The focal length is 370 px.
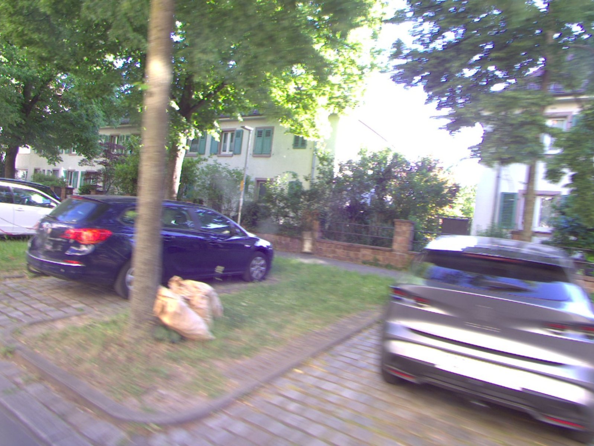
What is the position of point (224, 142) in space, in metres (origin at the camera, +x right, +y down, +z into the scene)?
(-4.35, -4.64, 22.36)

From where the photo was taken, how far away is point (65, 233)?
5.08 meters

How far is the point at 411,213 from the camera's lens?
50.9 ft

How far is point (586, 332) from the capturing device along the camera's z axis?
2.42 meters

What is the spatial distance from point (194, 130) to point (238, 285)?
232 inches

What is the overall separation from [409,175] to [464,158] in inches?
495

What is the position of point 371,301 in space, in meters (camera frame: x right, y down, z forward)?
(1.37, 1.39, 6.67)

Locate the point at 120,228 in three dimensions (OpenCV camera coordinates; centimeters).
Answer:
(-253, 8, 539)

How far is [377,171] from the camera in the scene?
14.5m

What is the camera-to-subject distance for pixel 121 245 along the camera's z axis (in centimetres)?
528

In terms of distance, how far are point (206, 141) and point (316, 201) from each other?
1047 cm

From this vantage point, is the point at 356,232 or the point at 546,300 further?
the point at 356,232

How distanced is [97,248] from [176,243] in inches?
47.9

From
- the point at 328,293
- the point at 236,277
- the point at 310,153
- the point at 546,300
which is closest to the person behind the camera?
the point at 546,300

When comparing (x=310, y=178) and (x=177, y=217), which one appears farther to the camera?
(x=310, y=178)

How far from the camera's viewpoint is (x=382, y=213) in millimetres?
16322

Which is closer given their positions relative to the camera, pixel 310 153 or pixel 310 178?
pixel 310 178

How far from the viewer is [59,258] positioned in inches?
199

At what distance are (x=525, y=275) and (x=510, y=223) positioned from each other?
40.6 feet

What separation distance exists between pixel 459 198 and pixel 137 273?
60.1 ft

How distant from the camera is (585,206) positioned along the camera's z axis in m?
7.69

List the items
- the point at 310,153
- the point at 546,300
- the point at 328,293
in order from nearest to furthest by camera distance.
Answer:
the point at 546,300, the point at 328,293, the point at 310,153

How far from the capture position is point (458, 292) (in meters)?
2.70
